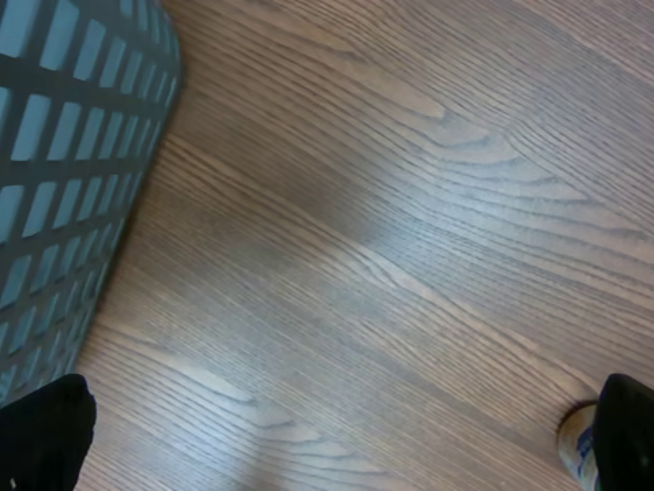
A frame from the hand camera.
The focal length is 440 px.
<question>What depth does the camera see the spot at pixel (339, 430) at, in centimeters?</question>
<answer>Somewhere near 38.4 cm.</answer>
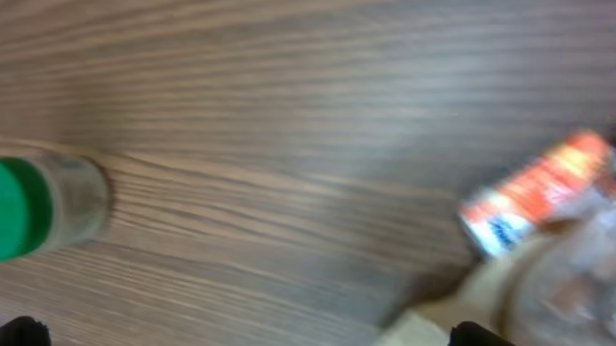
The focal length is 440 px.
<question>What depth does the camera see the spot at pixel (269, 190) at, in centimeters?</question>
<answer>Somewhere near 29.9 cm.</answer>
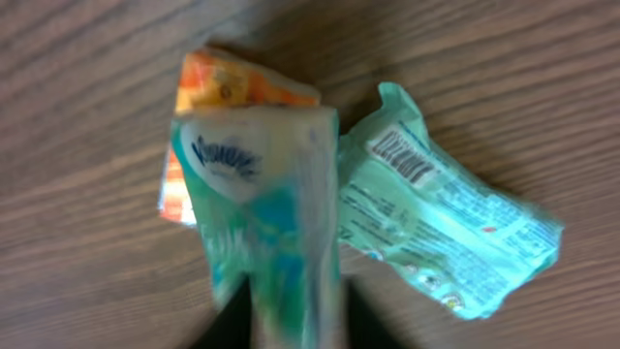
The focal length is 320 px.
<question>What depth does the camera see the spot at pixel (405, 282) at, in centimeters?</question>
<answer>Somewhere near 20.1 cm.</answer>
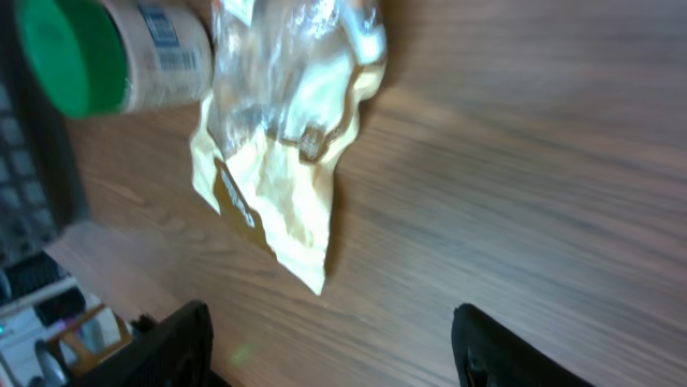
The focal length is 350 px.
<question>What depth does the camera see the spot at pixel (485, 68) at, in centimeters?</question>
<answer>Somewhere near 15.6 cm.</answer>
